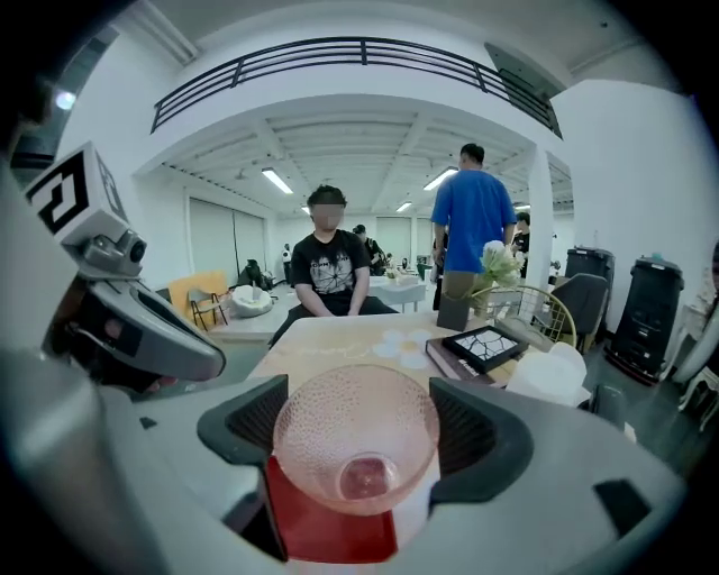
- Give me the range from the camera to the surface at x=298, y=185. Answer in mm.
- 3313 mm.
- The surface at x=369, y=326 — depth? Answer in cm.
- 49.6 cm.
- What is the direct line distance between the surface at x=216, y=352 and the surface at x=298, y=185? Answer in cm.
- 422.8 cm.
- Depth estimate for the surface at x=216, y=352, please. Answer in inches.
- 3.9 in.
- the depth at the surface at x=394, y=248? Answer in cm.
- 495.3 cm.
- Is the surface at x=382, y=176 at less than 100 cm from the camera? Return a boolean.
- False
